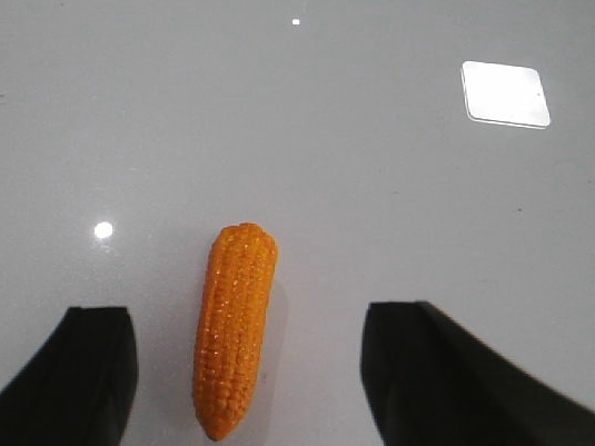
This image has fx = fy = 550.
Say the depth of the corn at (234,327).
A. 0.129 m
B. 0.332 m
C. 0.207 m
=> B.
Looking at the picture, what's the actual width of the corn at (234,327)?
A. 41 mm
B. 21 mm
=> A.
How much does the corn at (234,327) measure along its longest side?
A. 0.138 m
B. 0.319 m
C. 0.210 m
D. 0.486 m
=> A.
